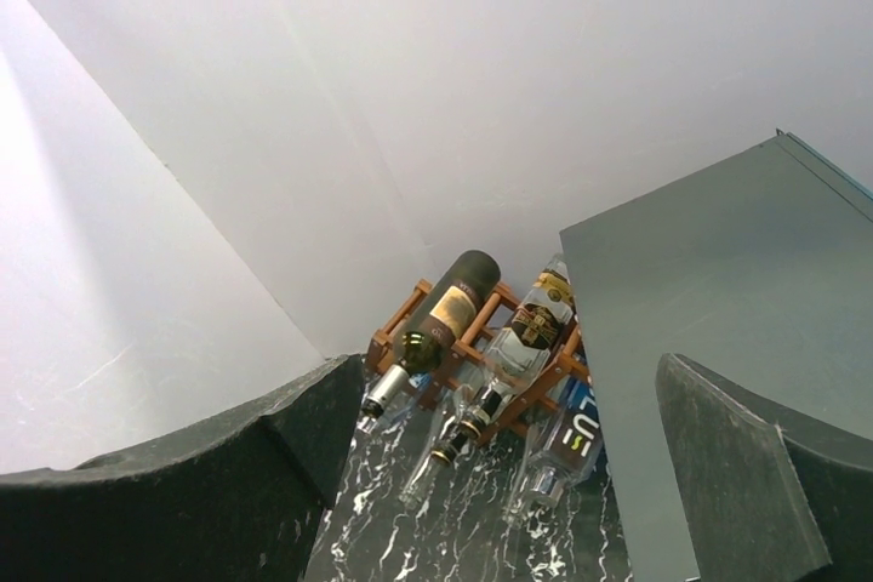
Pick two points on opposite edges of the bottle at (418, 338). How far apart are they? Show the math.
True size ≈ 7.2 cm
Edge pixels: (402, 326), (444, 357)
Apparent size = √((444 − 402)² + (357 − 326)²) = 52 px
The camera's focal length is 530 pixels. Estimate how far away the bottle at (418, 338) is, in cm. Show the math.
Distance = focal length × true size ÷ apparent size = 530 × 7.2 ÷ 52 = 73.4 cm
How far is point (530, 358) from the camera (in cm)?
61.8
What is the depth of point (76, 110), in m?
0.82
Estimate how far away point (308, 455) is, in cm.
11.0
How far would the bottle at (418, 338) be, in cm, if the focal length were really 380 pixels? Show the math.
Distance = focal length × true size ÷ apparent size = 380 × 7.2 ÷ 52 = 52.6 cm
